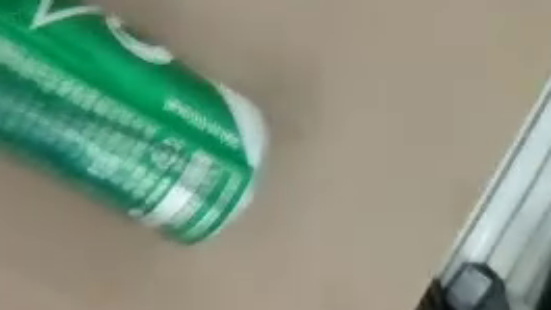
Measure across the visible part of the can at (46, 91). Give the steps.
True size: about 4.7 cm
Edges: (15, 152), (92, 5)
Size in pixels = sqrt((92 - 15)^2 + (152 - 5)^2) = 166 px
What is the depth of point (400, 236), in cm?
32.1
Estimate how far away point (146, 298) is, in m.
0.277
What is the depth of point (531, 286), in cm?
56.1
